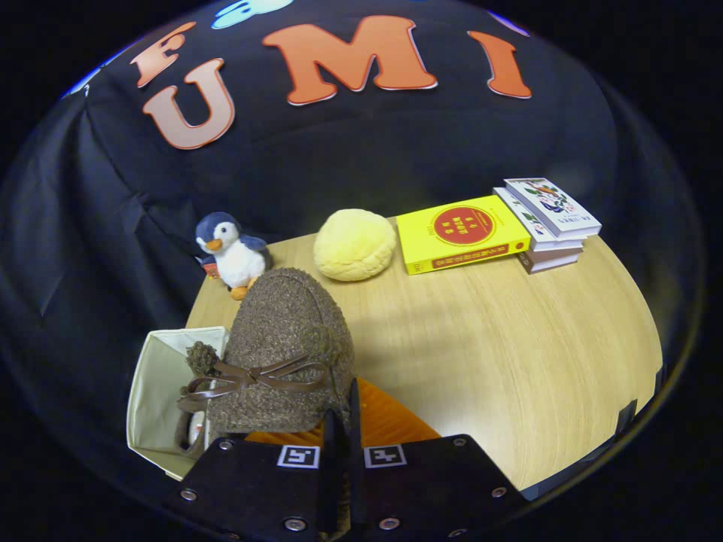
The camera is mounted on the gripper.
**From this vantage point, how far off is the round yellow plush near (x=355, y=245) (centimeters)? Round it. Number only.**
45

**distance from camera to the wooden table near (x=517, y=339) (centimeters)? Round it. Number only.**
35

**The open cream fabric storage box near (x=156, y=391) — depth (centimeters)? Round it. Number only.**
25

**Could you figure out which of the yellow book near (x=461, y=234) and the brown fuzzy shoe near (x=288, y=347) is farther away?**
yellow book

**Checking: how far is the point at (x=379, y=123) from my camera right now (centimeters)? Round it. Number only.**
49

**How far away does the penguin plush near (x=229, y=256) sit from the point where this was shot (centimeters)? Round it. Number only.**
50

